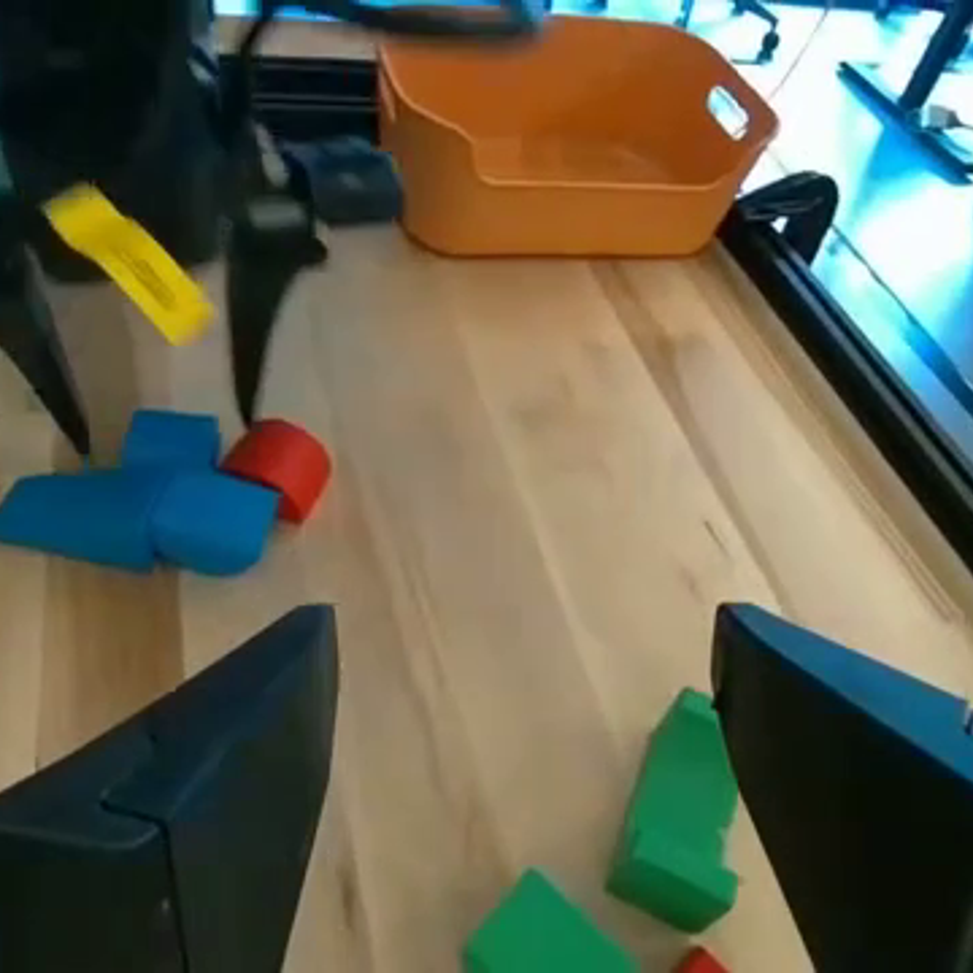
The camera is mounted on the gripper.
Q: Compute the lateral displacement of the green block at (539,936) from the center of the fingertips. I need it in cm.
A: right 1.2
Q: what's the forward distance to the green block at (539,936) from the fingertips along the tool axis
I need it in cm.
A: 7.6
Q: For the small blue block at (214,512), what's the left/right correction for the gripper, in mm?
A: left 92
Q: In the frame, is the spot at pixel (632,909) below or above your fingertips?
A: below
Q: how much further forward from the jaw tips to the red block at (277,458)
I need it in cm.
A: 21.0
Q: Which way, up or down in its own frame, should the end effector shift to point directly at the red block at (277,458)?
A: down
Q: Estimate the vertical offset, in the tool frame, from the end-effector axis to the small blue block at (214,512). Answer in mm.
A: down 57
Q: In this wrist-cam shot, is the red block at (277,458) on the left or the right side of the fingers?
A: left
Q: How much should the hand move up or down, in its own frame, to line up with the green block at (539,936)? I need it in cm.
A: down 13.1
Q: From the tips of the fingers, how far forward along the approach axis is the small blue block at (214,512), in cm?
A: 18.4
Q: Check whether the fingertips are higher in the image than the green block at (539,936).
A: yes
